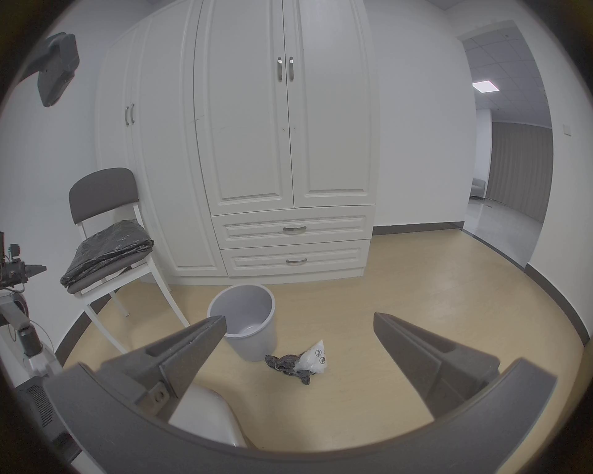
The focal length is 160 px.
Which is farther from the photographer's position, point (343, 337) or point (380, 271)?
point (380, 271)

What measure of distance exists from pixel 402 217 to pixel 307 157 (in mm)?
1205

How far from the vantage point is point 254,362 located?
507 millimetres

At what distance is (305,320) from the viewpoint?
68.7 centimetres

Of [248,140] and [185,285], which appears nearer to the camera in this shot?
[248,140]

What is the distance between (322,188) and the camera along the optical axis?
680 millimetres

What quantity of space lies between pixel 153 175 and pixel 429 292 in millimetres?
1603

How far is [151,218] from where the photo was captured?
684 millimetres

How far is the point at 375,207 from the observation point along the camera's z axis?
725 millimetres

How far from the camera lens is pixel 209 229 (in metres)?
0.74

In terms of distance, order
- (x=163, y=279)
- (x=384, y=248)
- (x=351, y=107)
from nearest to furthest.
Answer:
(x=351, y=107) → (x=163, y=279) → (x=384, y=248)

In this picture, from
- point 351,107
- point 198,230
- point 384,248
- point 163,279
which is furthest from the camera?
point 384,248

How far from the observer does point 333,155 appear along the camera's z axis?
0.62 m

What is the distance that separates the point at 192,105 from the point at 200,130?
12.6 centimetres

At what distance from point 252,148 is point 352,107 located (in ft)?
1.48

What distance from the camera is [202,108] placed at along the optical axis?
492 millimetres

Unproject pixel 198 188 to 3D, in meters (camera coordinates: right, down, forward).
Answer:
(-0.451, -0.228, 0.644)

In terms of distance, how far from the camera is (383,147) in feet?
3.50

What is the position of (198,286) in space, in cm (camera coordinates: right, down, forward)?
(-62.6, 31.2, 90.3)

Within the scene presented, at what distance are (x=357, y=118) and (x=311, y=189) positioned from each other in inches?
14.60

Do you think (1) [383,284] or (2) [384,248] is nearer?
(1) [383,284]

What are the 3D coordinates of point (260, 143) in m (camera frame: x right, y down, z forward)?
(-0.147, -0.385, 0.585)

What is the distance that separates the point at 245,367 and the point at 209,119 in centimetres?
99.4
